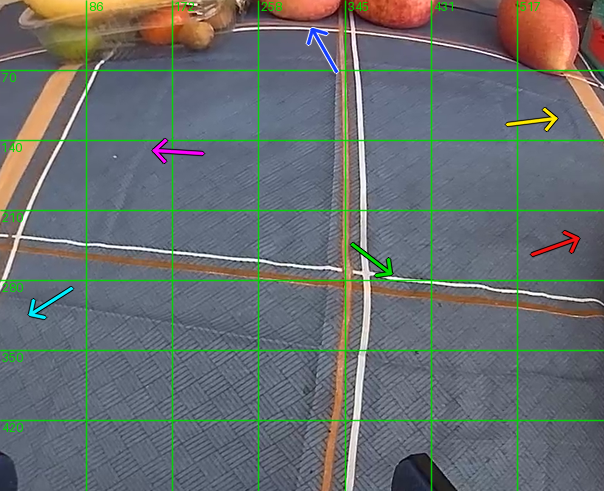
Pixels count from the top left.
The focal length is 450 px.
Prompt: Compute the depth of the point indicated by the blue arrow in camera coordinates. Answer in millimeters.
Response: 347 mm.

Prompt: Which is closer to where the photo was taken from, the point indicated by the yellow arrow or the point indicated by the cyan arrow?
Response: The point indicated by the cyan arrow.

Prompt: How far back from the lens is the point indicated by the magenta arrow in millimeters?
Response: 272 mm.

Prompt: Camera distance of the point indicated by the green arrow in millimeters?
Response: 227 mm.

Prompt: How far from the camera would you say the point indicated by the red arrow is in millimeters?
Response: 242 mm.

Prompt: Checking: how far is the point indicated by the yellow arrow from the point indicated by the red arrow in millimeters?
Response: 107 mm.

